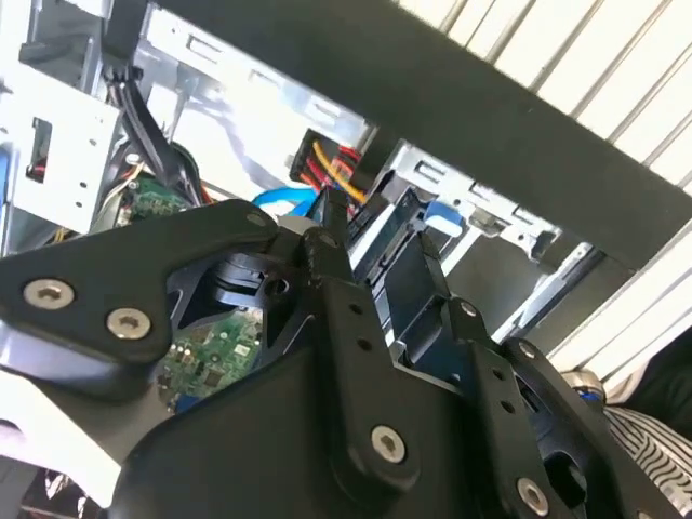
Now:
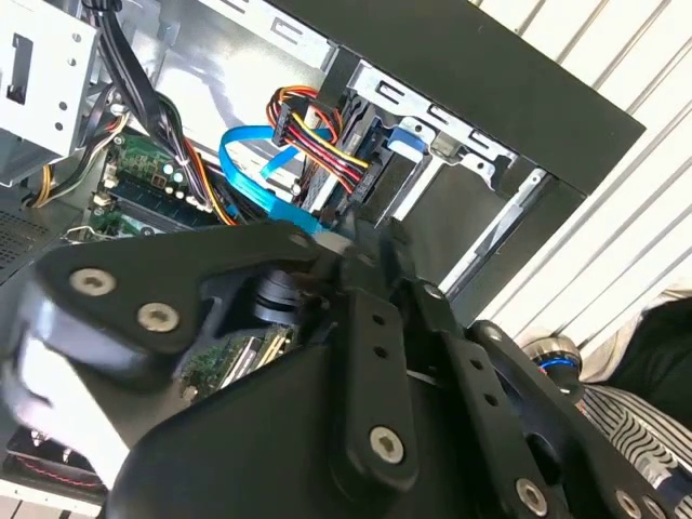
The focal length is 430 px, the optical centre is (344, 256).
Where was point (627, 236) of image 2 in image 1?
[655, 272]
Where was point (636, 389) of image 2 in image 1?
[656, 414]
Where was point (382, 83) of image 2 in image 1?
[421, 163]
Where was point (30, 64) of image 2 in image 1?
[49, 144]
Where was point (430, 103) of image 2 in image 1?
[472, 181]
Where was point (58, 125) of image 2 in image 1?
[78, 204]
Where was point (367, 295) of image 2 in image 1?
on the gripper
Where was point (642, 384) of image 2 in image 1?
[663, 408]
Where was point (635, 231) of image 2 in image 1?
[663, 268]
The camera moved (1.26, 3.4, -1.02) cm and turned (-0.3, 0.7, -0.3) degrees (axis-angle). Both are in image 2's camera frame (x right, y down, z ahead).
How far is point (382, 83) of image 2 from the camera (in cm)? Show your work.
Match in image 1: (421, 163)
Lens distortion: small
Corrected for the turn = (421, 163) rotated by (0.3, -0.7, 0.3) degrees = (416, 161)
Parallax in y = 161 − 83 = 78 px
Pixels from centre = 161 − 256 = -95 px
Depth = (focal length × move down − pixels from centre × move ahead) ÷ parallax = (430 × 3.4 − (-95) × (-1.02)) ÷ 78 = (1462 − 96.9) ÷ 78 = 1365.1 ÷ 78 = 17.5 cm
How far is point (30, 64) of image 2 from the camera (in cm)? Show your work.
Match in image 1: (49, 144)
Lens distortion: small
Corrected for the turn = (49, 144) rotated by (0.3, -0.7, 0.3) degrees = (41, 139)
Parallax in y = 139 − 64 = 75 px
Pixels from centre = 139 − 256 = -117 px
Depth = (focal length × move down − pixels from centre × move ahead) ÷ parallax = (430 × 3.4 − (-117) × (-1.02)) ÷ 75 = (1462 − 119.34) ÷ 75 = 1342.66 ÷ 75 = 17.9 cm
